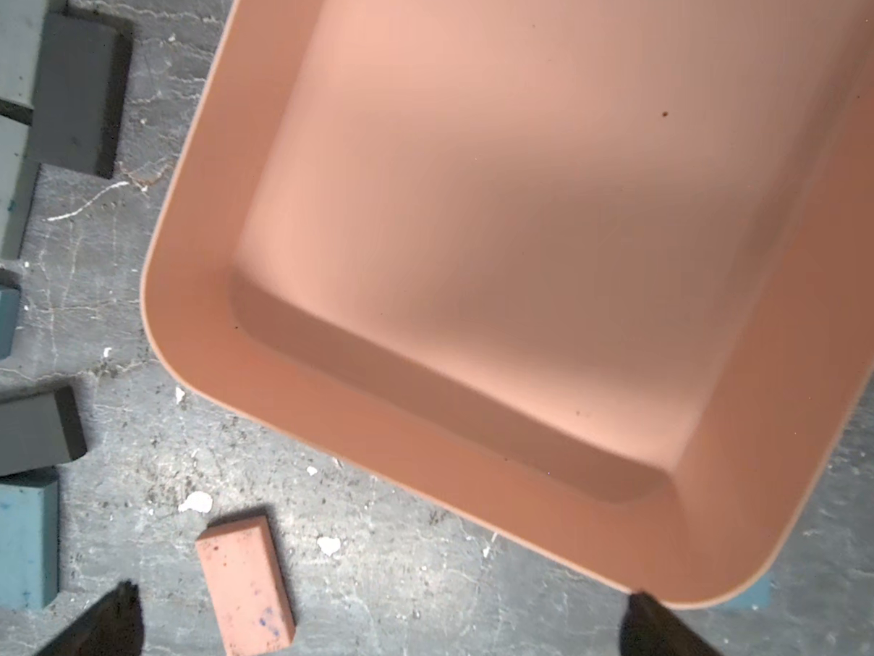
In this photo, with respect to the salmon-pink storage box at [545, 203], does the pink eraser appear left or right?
left
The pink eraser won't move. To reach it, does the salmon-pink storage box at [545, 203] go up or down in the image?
down
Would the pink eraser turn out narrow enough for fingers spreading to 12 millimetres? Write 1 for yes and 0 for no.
0
